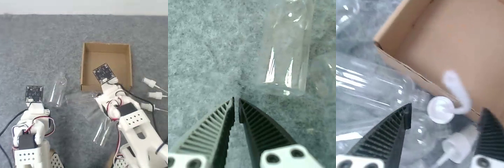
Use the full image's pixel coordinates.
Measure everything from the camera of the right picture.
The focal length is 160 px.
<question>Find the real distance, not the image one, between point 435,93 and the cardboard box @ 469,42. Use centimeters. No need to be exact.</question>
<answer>About 8 centimetres.</answer>
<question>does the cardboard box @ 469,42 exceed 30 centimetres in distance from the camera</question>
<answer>No.</answer>
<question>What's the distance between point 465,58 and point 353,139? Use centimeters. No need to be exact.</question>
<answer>About 15 centimetres.</answer>
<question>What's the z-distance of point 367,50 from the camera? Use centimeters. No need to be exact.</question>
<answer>About 18 centimetres.</answer>
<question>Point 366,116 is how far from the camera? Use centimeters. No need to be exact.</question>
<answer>About 17 centimetres.</answer>
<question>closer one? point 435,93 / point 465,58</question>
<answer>Point 435,93.</answer>
